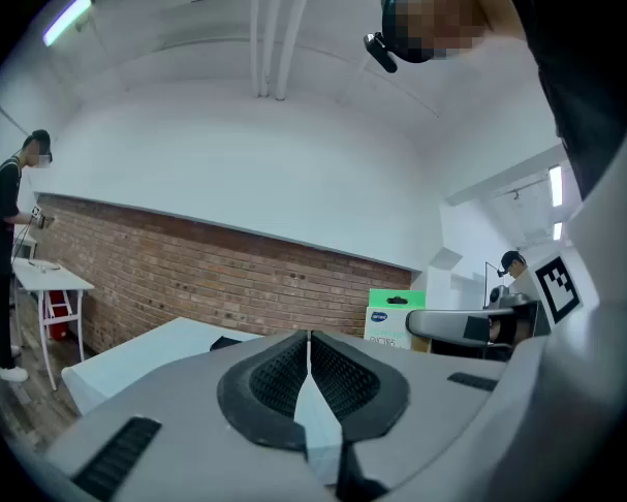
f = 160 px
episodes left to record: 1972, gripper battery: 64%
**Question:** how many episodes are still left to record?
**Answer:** There are 1972 episodes left to record.

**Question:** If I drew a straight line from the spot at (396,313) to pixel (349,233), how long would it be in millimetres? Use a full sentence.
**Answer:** The actual distance between the spot at (396,313) and pixel (349,233) is close to 986 millimetres.

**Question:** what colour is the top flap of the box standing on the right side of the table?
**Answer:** The top flap is bright green.

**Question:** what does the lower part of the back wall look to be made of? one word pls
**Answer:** Brick

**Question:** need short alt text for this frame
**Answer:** Fisheye view past a gripper's jaws into a white-walled room with people standing at the left and right.

